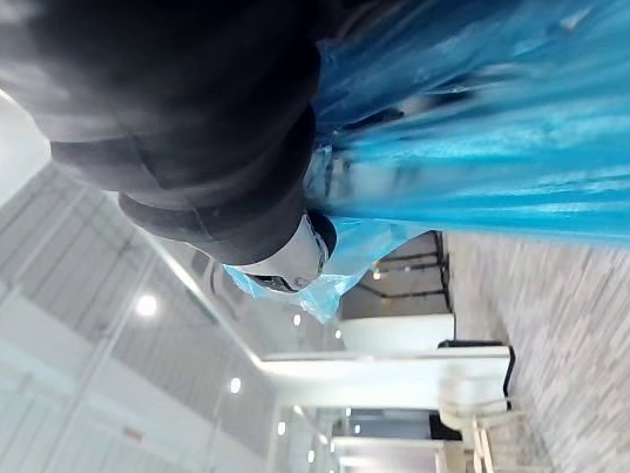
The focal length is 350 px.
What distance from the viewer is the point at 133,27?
12.2 centimetres

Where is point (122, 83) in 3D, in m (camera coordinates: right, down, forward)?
(-0.074, -0.059, 0.135)

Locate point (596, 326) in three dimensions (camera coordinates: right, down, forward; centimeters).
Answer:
(133.3, 42.8, 168.7)

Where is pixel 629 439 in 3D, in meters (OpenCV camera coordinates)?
(1.349, 0.872, 1.504)

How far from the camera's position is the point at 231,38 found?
0.13 meters

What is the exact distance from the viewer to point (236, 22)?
13.0 centimetres

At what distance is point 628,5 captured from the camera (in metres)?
0.16

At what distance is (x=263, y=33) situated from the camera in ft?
0.49

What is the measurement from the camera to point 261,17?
14.1cm

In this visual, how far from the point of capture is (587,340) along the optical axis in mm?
1791

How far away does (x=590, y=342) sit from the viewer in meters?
1.75

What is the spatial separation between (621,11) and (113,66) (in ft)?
0.76

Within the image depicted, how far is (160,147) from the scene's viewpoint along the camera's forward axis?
0.16 m
